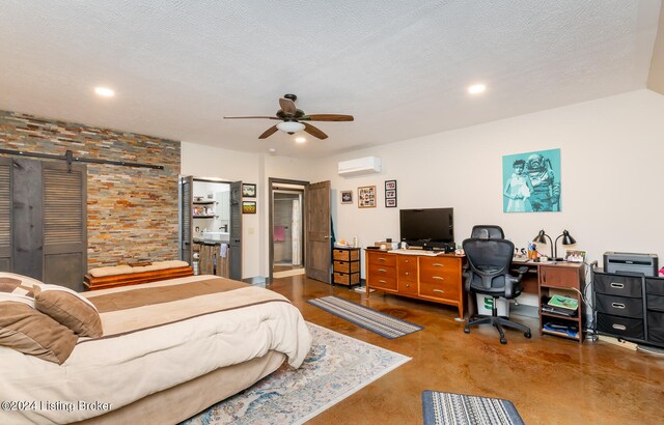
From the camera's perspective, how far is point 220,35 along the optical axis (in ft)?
7.36

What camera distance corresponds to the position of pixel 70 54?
2.47 m

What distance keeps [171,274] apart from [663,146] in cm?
591

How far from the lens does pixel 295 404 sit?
7.14 feet

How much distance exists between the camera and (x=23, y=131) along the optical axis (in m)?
3.91

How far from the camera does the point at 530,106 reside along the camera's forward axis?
147 inches

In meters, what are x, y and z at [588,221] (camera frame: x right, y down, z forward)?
(2.93, 0.10, 3.59)

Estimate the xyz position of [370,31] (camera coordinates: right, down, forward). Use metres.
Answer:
(0.27, -1.27, 2.21)

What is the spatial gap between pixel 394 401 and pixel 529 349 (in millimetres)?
1686

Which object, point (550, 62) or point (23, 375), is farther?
point (550, 62)

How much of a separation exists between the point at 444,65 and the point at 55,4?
2769 mm

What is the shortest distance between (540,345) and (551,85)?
260 centimetres

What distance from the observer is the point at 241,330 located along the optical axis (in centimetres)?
215

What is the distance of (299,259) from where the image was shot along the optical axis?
28.7 feet

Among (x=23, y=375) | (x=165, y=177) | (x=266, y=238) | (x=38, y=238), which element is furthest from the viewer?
(x=266, y=238)

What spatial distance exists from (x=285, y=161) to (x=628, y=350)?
571 cm

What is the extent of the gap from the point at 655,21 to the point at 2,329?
13.7ft

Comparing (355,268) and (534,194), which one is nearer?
(534,194)

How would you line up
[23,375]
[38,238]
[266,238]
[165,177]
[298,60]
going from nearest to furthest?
[23,375] → [298,60] → [38,238] → [165,177] → [266,238]

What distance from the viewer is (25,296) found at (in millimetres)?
1779

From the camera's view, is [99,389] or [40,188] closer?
[99,389]

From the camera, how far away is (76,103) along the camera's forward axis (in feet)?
11.5

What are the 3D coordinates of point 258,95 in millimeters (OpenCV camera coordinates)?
(-765, -1221, 3297)
